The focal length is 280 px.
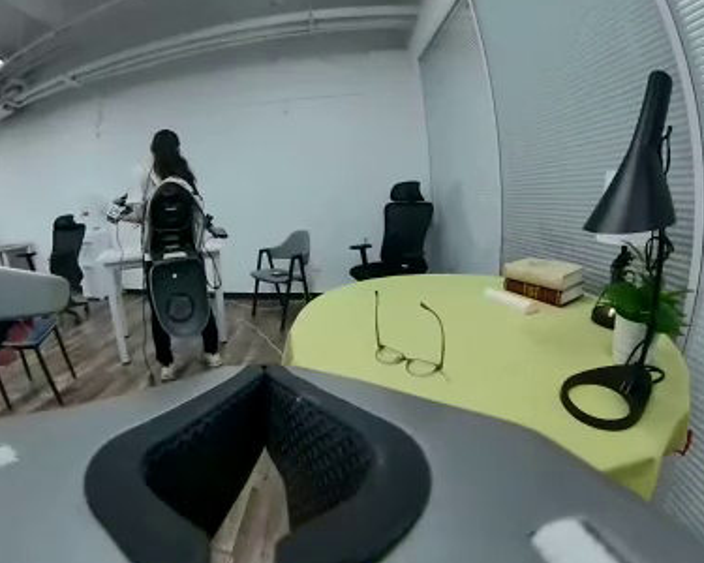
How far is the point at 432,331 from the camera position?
0.74m

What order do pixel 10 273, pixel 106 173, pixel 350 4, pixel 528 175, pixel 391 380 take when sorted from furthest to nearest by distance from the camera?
pixel 106 173 > pixel 350 4 > pixel 528 175 > pixel 391 380 > pixel 10 273

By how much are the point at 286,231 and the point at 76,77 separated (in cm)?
308.7

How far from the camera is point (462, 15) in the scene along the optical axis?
1.41 m

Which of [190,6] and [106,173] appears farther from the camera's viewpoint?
[106,173]

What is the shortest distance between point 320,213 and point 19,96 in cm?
420.7

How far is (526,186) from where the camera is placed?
1.36 meters

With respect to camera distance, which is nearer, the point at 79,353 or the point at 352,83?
the point at 79,353

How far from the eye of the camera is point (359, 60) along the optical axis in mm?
2441

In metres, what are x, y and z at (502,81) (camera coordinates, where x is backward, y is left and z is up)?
(-1.316, -0.902, 1.023)

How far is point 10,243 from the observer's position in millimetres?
2278

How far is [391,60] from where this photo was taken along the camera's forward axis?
2460 millimetres

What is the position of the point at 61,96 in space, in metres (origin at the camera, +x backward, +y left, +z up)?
(-1.914, 3.780, 2.365)

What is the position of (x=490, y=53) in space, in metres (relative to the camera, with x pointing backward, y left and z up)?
(-1.312, -0.896, 1.225)

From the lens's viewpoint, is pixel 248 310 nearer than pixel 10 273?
No

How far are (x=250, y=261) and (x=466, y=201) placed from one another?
211.7 cm

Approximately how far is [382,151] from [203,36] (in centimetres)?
208.6

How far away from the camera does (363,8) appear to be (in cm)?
183.6

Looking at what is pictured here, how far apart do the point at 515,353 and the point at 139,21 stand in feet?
13.54

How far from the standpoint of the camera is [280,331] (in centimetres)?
235.5

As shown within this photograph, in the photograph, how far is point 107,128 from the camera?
2.21 metres

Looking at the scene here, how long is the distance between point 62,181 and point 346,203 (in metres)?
3.70

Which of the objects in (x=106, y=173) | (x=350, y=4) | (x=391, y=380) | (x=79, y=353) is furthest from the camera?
(x=106, y=173)
